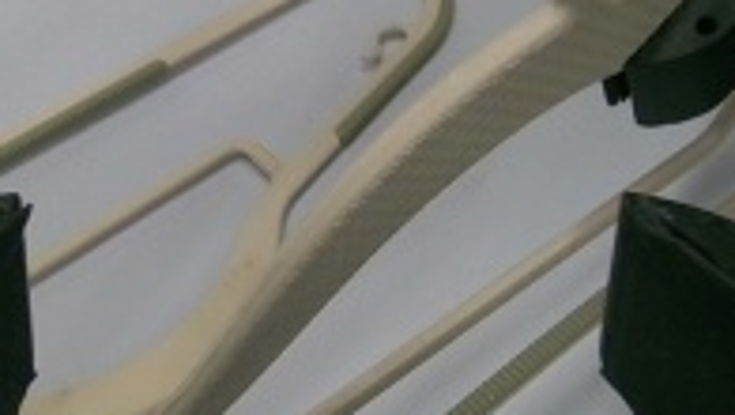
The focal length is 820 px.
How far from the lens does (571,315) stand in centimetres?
26.0

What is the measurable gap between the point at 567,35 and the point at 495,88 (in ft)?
0.048

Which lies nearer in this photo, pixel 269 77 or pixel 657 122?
pixel 657 122

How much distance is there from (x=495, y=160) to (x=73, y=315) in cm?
15.5

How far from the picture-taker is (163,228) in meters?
0.271

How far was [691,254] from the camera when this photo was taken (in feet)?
0.290

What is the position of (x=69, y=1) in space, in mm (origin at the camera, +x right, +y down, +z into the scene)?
(-131, -91, 344)

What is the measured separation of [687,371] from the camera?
9.0cm

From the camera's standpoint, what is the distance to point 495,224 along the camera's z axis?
0.283 m

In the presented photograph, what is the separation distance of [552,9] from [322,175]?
18.0 cm

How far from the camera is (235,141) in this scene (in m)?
0.294

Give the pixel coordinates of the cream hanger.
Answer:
(416, 149)

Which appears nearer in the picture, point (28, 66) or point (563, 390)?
point (563, 390)

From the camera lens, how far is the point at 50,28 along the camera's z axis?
332 mm

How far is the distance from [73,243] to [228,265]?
0.053 m

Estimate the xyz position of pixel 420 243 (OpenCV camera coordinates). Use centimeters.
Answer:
(1.6, 1.2, 27.6)

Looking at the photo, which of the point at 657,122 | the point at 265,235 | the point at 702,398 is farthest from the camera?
the point at 265,235

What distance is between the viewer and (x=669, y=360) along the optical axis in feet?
0.304
